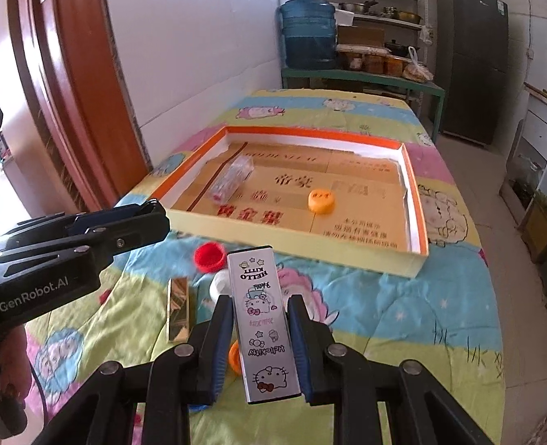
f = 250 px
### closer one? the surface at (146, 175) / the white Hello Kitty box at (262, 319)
The white Hello Kitty box at (262, 319)

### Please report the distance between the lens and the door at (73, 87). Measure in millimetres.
About 223 millimetres

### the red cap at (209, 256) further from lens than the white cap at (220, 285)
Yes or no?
Yes

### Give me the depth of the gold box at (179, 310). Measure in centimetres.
About 18.2 centimetres

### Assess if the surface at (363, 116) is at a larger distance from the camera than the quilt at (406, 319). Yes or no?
Yes

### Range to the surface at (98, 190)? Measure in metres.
About 0.350 metres

